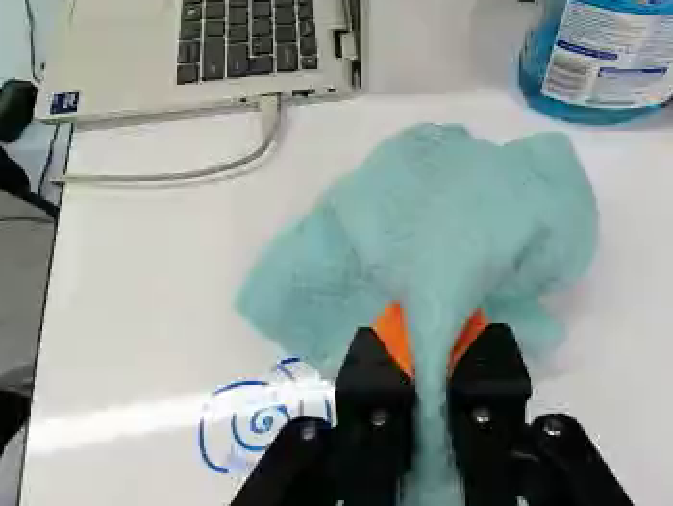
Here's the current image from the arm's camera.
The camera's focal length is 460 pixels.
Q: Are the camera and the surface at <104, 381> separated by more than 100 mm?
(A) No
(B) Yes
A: (B)
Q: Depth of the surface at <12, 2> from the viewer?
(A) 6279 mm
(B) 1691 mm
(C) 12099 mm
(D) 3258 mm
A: (B)
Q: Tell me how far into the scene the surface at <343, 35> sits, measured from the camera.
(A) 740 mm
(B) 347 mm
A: (B)
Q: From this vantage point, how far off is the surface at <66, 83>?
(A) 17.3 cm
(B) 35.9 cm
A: (B)
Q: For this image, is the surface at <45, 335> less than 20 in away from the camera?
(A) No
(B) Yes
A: (B)
